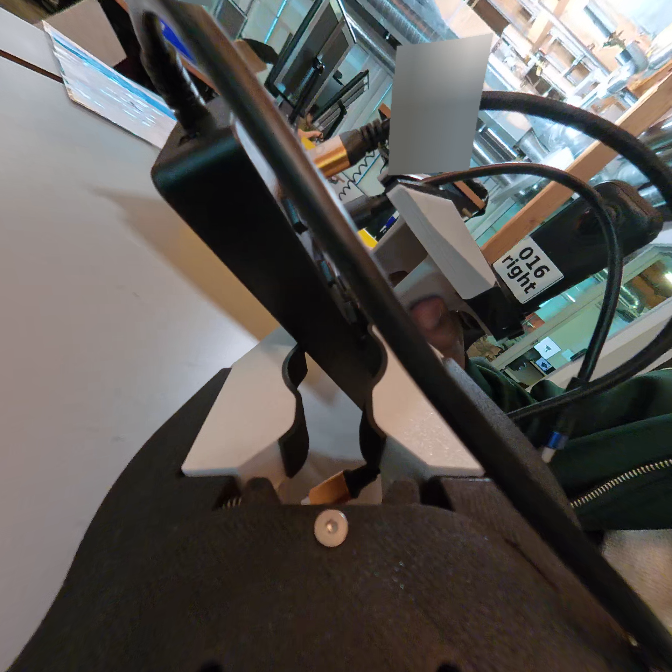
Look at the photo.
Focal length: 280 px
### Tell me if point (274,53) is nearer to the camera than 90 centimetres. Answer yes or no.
no

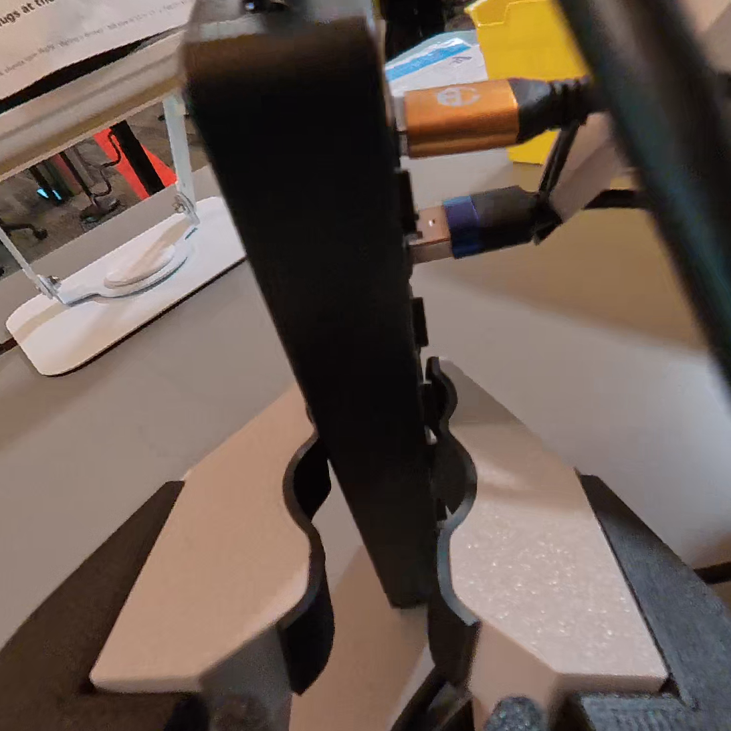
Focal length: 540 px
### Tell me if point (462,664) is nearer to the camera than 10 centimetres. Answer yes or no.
yes

